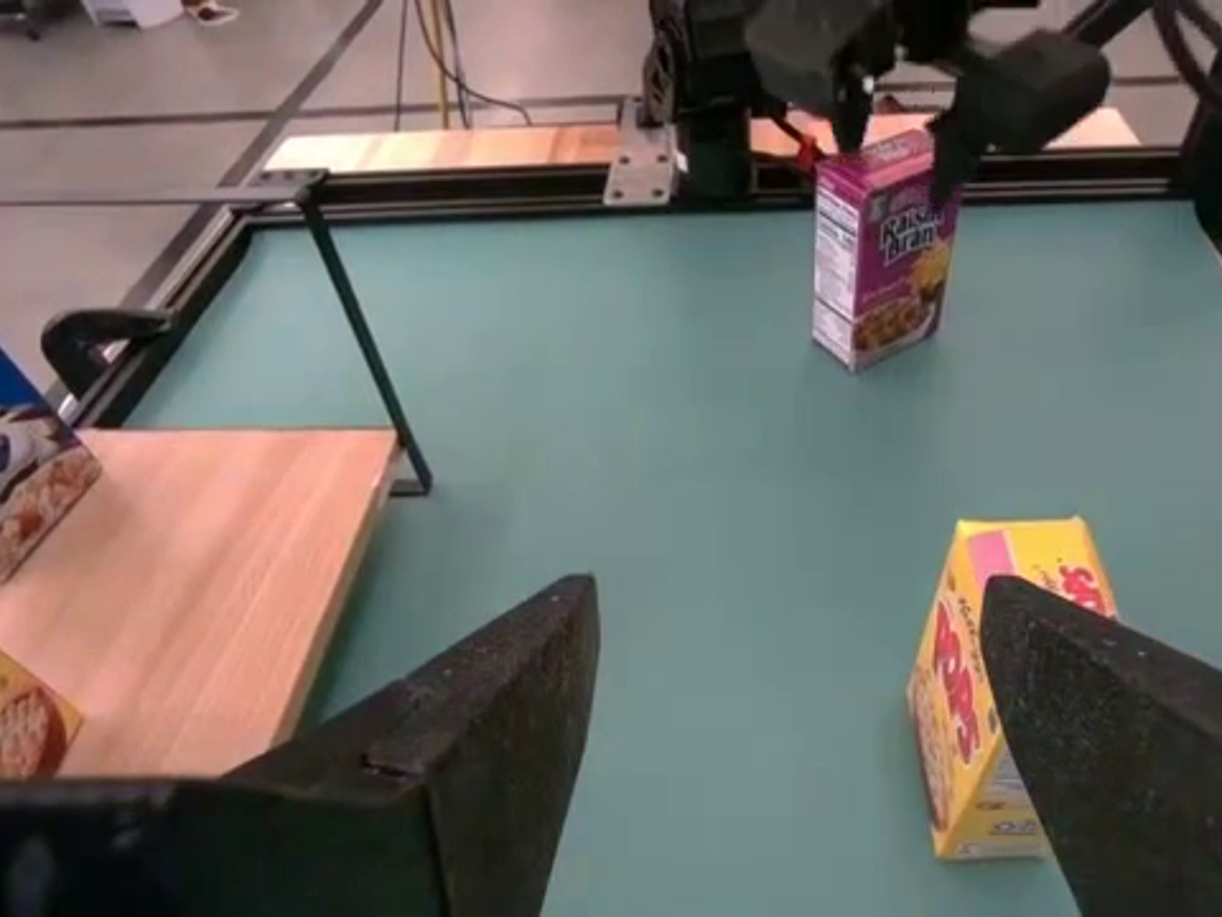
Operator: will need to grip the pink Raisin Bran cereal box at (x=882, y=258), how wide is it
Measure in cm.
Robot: 8.1 cm
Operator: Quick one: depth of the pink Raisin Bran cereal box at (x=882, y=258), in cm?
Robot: 45.9 cm
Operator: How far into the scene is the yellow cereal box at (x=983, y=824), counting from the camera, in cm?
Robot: 28.7 cm
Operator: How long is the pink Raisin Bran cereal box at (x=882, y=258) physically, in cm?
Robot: 12.7 cm
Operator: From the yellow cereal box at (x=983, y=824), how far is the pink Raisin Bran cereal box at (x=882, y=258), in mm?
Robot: 296 mm
